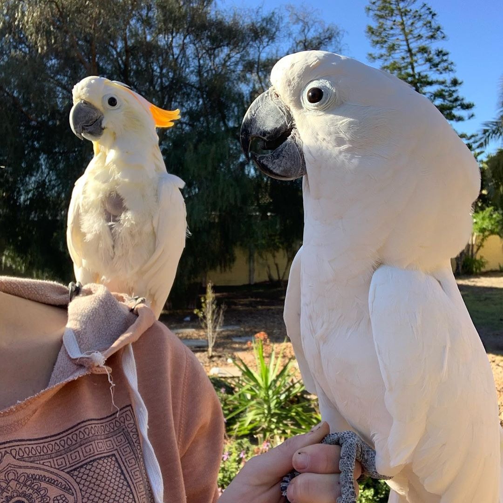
- Find the distance between the white cockatoo near (125, 195) and the camera.
a: 16.3 inches b: 9.7 inches c: 27.7 inches
- c
- what's the real distance the white cockatoo near (125, 195) to the spot at (294, 394)
a: 51.0 inches b: 29.3 inches c: 16.9 inches d: 9.7 inches
- c
- I need to know if the spot at (282, 86) is closer than 30 inches to the camera.
a: Yes b: No
- a
- Could you work out the distance between the spot at (73, 377) and the spot at (97, 409)?
a: 2.0 inches b: 4.3 inches c: 1.0 inches d: 9.1 inches
- c
